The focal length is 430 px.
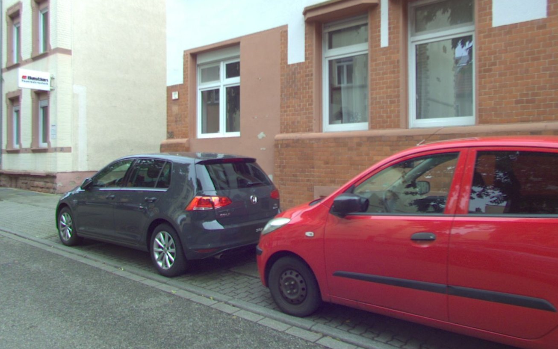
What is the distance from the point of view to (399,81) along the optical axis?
664 centimetres

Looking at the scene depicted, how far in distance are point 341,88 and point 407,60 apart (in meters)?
2.11

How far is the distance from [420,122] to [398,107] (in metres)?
0.42

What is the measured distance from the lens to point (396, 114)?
21.9 ft

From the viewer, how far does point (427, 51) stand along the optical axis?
275 inches

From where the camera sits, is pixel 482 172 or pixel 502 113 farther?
pixel 502 113

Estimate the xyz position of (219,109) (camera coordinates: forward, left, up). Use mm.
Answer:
(10942, 1549, 1650)

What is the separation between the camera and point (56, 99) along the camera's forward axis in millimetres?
14196

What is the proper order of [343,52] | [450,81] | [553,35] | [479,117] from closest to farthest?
[553,35]
[479,117]
[450,81]
[343,52]

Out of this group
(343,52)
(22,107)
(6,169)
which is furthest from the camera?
(6,169)

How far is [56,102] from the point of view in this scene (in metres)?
14.2

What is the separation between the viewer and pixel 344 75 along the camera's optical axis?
8744mm

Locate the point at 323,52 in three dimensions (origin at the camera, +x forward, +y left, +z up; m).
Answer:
(7.69, -0.81, 2.15)

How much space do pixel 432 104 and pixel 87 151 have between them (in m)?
12.5

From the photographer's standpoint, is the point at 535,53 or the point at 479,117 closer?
the point at 535,53

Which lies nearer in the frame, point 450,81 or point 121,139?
point 450,81

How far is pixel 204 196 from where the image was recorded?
4.75m

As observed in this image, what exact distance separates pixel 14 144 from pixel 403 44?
1680 cm

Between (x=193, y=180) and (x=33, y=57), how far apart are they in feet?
44.5

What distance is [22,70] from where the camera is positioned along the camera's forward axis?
13.6 meters

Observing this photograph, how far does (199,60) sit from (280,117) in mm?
2942

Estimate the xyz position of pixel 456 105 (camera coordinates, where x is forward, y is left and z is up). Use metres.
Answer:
(6.60, -2.70, 1.03)

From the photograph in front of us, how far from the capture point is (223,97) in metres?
9.38
